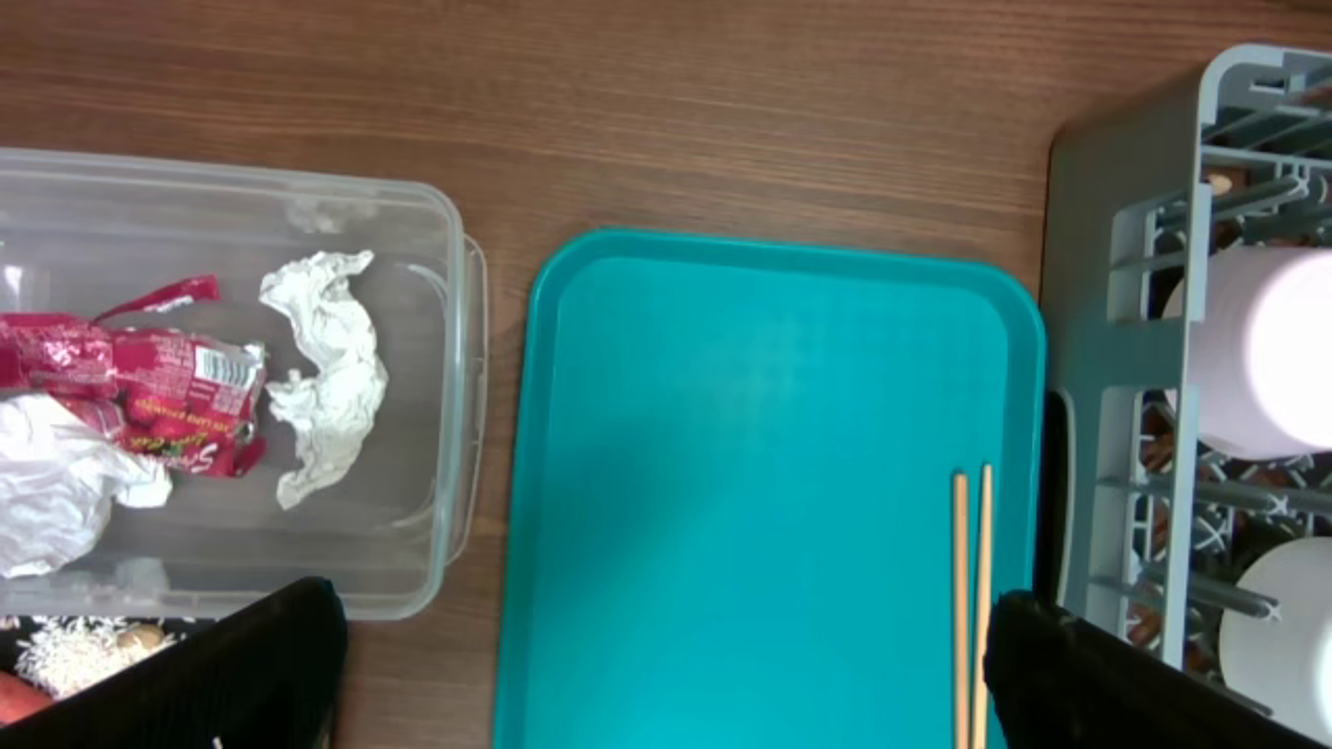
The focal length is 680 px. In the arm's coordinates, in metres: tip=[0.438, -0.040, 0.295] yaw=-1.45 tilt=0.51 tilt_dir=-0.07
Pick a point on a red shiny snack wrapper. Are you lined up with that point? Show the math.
Red shiny snack wrapper: at (159, 385)
Where the gripper would land: (611, 456)
Offset right in the image ≈ -0.236 m
Offset up in the image ≈ 0.038 m
Image right, in the arm's axes = (cos(yaw), sin(yaw)) = (cos(-1.45), sin(-1.45)) = (0.121, -0.993)
Image up, in the arm's axes = (-sin(yaw), cos(yaw)) = (0.993, 0.121)
Move = offset right × image right + offset up × image up = -0.236 × (0.121, -0.993) + 0.038 × (0.993, 0.121) = (0.009, 0.239) m
Goal = tip + move = (0.438, -0.040) + (0.009, 0.239) = (0.447, 0.199) m
Distance to move = √(0.009² + 0.239²) = 0.239 m
Lined up (within 0.02 m)? 0.239 ≥ 0.02, so no
